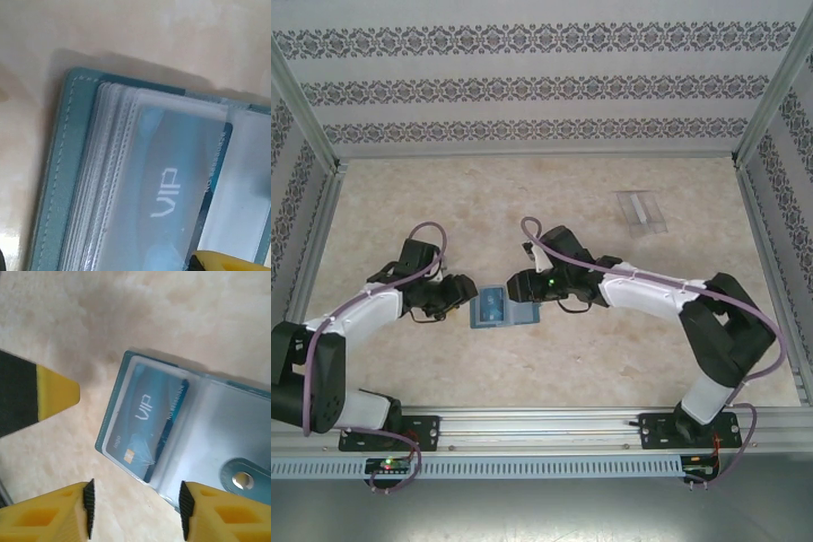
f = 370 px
> How far is it from the blue VIP credit card @ (x=159, y=209) over to pixel (x=219, y=19)?
86 millimeters
> What is the depth value of the blue VIP credit card @ (x=159, y=209)?
146 millimeters
> What depth does the camera see pixel (x=134, y=252) at?
144 millimeters
> Depth reading at pixel (x=35, y=22)?
112 millimeters
> Give the depth of pixel (x=122, y=226) relative to the camera.
137 millimeters
> pixel (x=219, y=19) or pixel (x=45, y=165) nearer to camera
Pixel (x=45, y=165)
> What's the depth of pixel (x=193, y=142) in this frame?
150 millimeters
